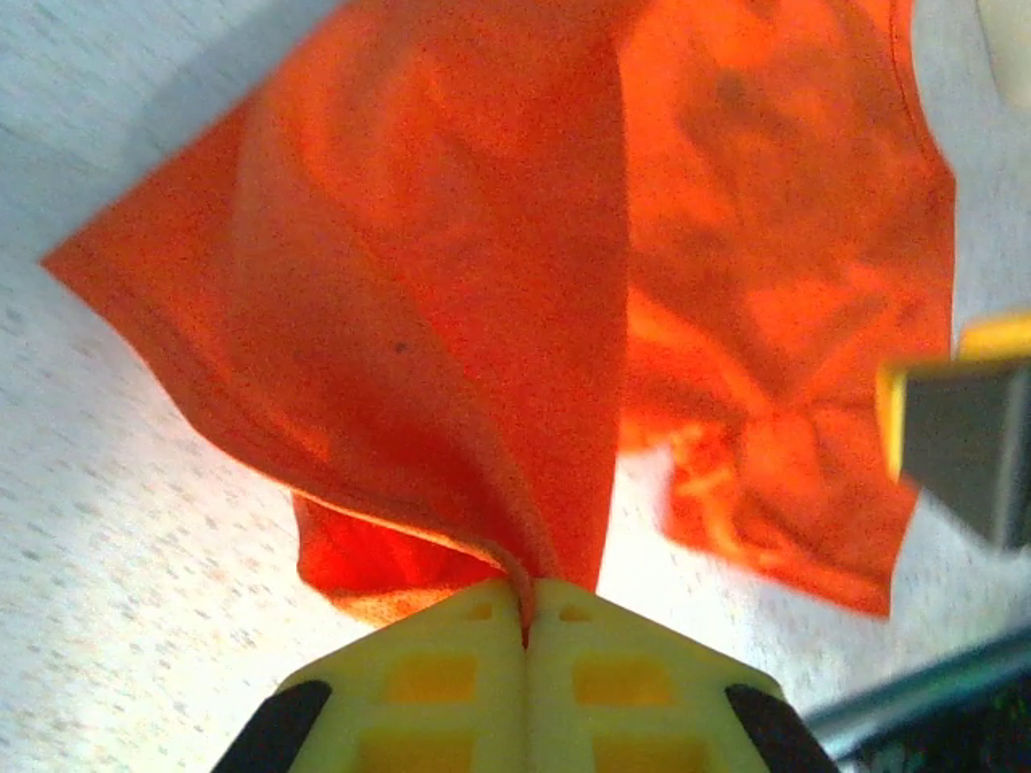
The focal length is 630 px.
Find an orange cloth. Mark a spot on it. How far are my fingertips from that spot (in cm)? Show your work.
Where the fingertips would meet: at (524, 615), depth ~ 9.3 cm
Orange cloth: at (377, 282), depth ~ 28.0 cm
Forward = object depth - fingertip depth = 28.0 - 9.3 = 18.7 cm
Right of the fingertips ~ -6.3 cm
Down from the fingertips ~ -8.0 cm
Total distance = sqrt(forward**2 + right**2 + down**2) = sqrt(18.7**2 + (-6.3)**2 + (-8.0)**2) = 21.3 cm
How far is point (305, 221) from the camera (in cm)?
28.1
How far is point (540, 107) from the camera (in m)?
0.328
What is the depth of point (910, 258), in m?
0.388
